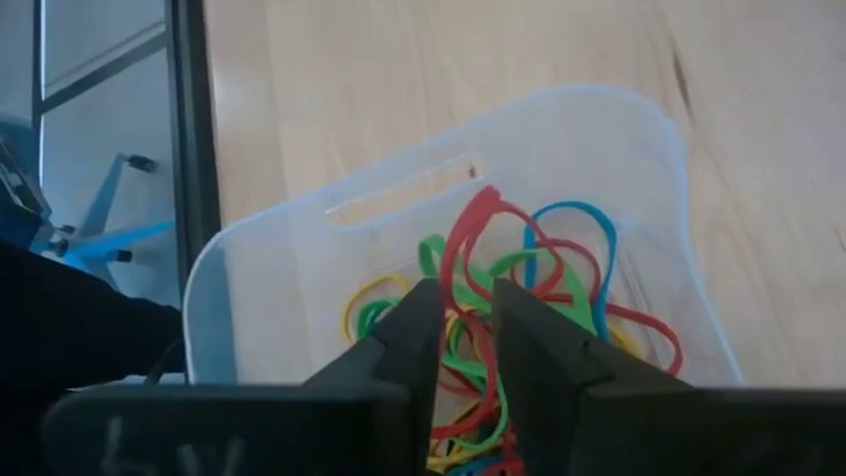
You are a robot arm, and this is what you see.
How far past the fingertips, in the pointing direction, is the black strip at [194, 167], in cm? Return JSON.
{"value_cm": 14.5}
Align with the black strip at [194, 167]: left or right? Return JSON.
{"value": "left"}
